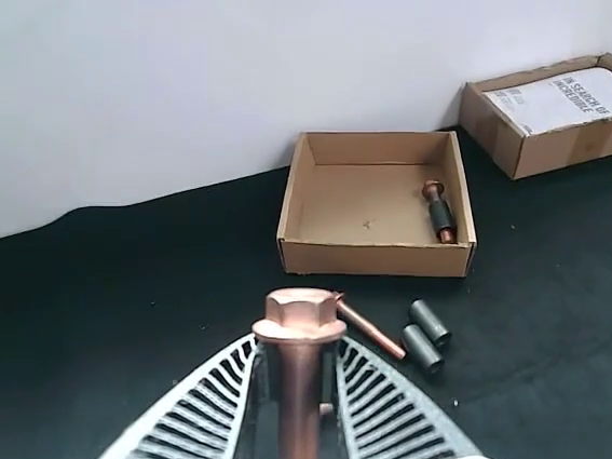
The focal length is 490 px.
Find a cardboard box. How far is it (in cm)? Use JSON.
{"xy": [353, 215], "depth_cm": 45.7}
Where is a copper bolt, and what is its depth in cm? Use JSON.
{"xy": [349, 313], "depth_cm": 37.6}
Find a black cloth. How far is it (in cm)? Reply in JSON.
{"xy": [121, 297], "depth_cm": 38.9}
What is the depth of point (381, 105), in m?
0.503
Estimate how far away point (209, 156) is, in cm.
46.9
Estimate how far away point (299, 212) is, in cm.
45.2
